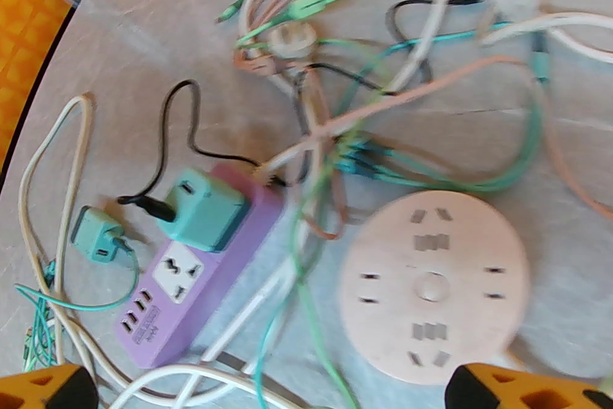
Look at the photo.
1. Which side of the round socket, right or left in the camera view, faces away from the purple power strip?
right
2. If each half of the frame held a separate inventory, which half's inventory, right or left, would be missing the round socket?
left
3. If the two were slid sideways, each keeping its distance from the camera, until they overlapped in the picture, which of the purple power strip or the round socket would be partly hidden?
the purple power strip
